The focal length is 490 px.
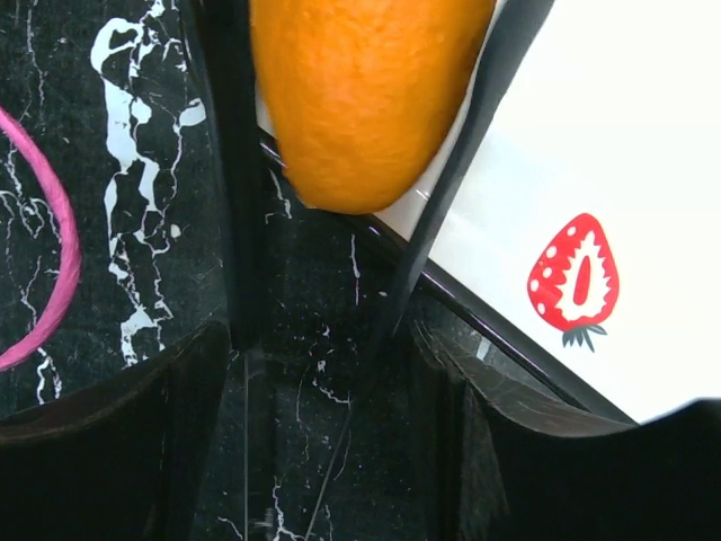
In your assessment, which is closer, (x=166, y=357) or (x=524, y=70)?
(x=166, y=357)

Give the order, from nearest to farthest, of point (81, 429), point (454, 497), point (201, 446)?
point (81, 429), point (454, 497), point (201, 446)

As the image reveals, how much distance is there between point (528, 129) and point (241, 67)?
0.096m

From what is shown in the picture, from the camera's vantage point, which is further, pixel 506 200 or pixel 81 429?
pixel 506 200

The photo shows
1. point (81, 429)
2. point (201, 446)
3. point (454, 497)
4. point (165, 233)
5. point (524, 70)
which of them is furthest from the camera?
point (165, 233)

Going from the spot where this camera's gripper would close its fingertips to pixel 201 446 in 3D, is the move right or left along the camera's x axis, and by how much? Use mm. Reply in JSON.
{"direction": "left", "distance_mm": 25}

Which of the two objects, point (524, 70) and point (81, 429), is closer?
point (81, 429)

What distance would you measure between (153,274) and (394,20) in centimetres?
12.9

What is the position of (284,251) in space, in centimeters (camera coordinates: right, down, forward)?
(-2.7, -0.7, 17.4)

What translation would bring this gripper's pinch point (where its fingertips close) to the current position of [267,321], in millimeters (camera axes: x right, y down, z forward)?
(-20, 0, 31)

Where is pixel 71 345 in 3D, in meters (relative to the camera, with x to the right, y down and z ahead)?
(-0.114, 0.030, 0.187)

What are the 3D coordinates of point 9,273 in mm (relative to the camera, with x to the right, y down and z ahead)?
(-137, 1, 183)

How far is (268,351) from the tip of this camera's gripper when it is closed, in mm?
41

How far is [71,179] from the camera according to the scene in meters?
0.174

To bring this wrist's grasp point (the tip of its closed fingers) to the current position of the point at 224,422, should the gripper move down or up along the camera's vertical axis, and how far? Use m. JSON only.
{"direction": "down", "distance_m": 0.041}

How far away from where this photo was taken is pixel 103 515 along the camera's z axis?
6.6 cm

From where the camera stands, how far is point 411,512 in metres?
0.191

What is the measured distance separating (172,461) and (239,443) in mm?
100

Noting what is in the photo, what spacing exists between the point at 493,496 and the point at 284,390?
12.6 cm

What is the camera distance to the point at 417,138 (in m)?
0.112

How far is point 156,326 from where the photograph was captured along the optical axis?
7.21 inches

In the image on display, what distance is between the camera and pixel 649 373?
0.560 ft

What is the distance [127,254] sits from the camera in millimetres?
178

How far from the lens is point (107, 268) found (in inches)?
7.08

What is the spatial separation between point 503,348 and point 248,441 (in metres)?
0.104

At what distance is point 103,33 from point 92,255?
7.8 cm

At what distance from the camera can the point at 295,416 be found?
0.187m
